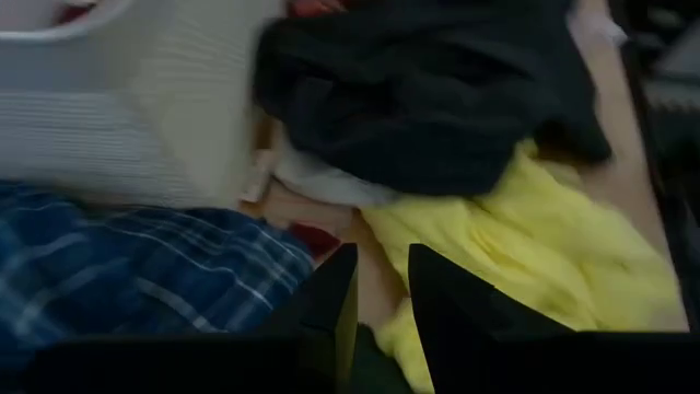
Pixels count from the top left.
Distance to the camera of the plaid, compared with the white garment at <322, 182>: closer.
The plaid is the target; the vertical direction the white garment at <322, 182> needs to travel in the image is down.
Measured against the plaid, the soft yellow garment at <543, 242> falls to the right in the image.
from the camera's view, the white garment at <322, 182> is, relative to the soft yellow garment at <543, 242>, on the left.
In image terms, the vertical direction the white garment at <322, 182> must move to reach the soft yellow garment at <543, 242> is down.
